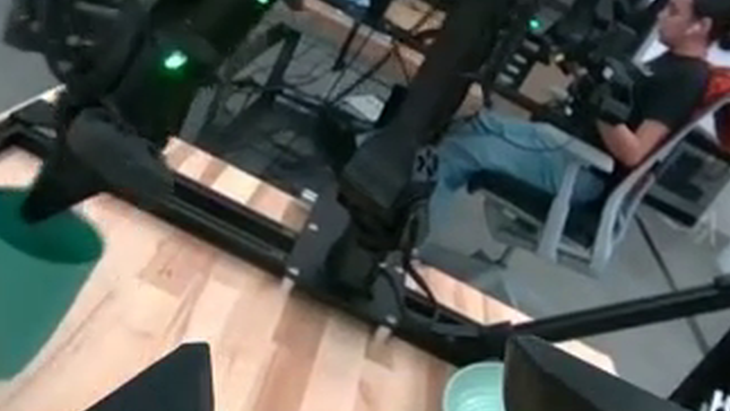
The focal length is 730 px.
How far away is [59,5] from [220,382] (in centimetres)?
32.1

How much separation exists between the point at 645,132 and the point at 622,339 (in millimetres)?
1266

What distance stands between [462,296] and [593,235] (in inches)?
70.53

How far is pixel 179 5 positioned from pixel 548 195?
2181 mm

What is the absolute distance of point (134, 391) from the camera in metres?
0.083

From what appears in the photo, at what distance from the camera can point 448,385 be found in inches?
26.20

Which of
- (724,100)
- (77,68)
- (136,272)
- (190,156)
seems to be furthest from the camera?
(724,100)

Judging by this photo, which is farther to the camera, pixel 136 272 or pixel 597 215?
pixel 597 215

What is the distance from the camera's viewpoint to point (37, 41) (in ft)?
1.236

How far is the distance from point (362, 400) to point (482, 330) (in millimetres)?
182

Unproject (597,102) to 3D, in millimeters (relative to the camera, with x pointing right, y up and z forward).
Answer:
(692, 306, 2302)

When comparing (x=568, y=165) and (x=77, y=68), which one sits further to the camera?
(x=568, y=165)

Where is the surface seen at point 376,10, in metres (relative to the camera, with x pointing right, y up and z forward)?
(0.024, 0.516, 1.985)

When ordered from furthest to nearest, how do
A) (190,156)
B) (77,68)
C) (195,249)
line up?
1. (190,156)
2. (195,249)
3. (77,68)

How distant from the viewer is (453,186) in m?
2.504

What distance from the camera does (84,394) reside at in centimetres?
49.7

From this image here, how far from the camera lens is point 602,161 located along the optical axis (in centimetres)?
235.1

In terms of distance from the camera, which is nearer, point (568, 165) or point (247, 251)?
point (247, 251)

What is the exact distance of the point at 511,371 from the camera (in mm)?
106

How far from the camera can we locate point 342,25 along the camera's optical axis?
2046mm

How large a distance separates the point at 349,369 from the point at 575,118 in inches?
73.72

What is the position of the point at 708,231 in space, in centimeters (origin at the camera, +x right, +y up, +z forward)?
(239.4, -19.2, 539.7)

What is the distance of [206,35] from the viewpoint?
1.330 feet
